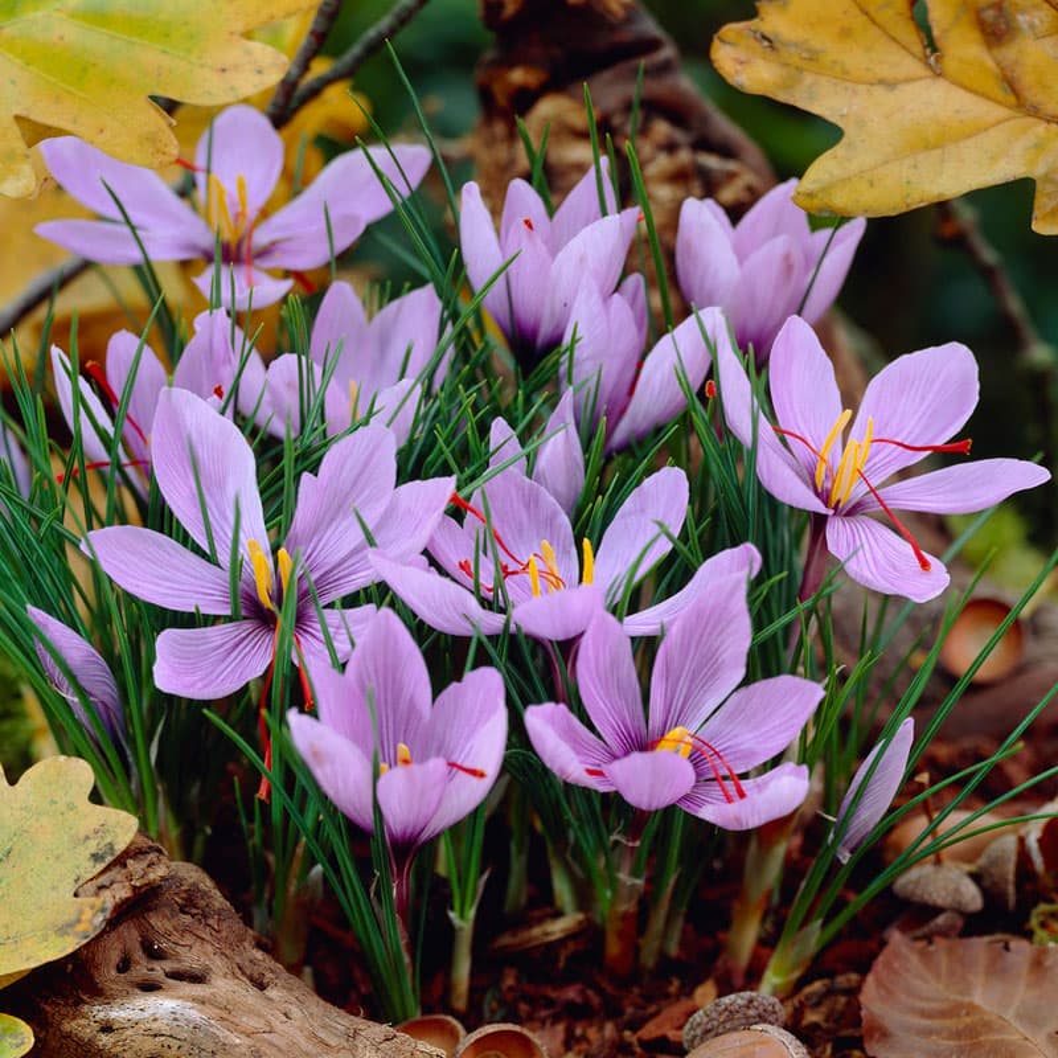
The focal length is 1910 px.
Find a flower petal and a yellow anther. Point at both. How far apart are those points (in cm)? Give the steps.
Flower petal: at (160, 570), depth: about 33.0 cm
Yellow anther: at (831, 445), depth: about 34.3 cm
Difference across the image: about 12.0 cm
Depth difference = 34.3 - 33.0 = 1.3 cm
Distance = sqrt(difference across the image^2 + depth difference^2) = sqrt(12.0^2 + 1.3^2) = 12.1 cm
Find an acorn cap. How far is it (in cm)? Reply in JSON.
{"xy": [732, 1016], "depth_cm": 34.9}
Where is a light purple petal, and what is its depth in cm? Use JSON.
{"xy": [960, 487], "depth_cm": 34.2}
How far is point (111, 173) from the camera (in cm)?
42.7
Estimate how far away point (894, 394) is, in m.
0.354
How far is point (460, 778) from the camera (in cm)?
29.9
